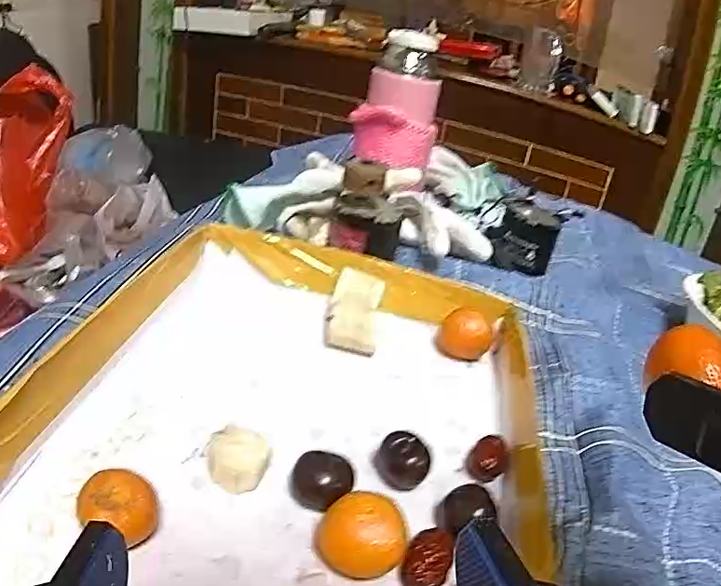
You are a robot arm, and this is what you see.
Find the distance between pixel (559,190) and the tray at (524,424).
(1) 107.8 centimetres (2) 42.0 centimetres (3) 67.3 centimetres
1
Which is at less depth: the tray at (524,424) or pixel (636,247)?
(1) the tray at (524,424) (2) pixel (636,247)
1
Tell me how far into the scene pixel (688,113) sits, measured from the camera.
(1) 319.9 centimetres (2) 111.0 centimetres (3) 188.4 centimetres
2
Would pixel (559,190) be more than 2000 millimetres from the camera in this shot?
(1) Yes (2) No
2
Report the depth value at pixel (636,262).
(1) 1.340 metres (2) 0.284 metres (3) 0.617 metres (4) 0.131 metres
3
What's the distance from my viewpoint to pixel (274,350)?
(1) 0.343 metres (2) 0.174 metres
1
